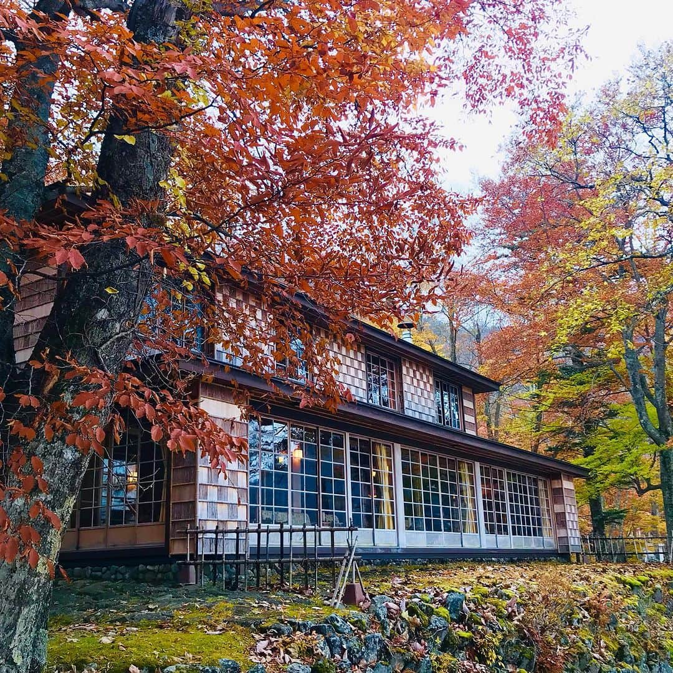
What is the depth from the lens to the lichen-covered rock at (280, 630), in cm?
640.2
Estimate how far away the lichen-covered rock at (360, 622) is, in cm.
721.5
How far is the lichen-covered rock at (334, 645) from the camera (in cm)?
659.8
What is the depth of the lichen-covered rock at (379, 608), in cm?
774.6
